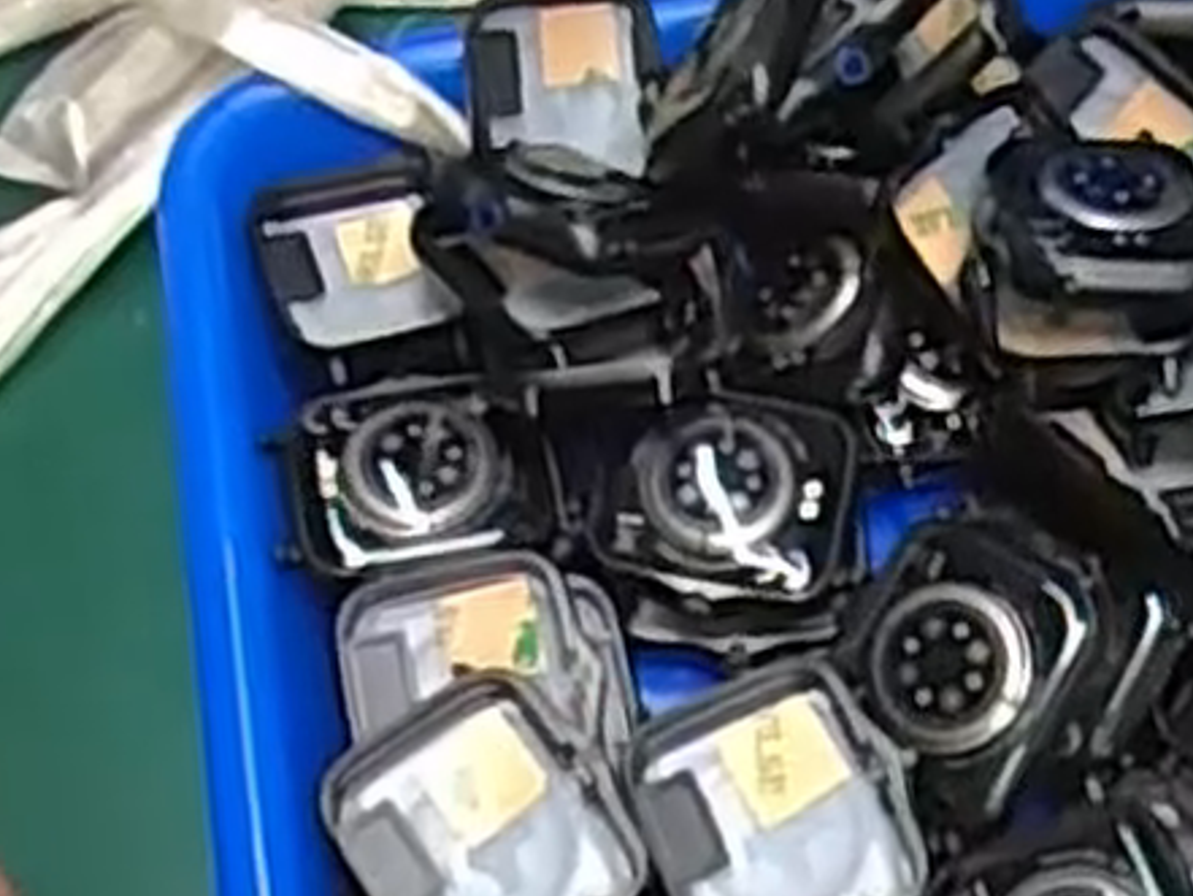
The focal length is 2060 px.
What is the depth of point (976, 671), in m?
0.31
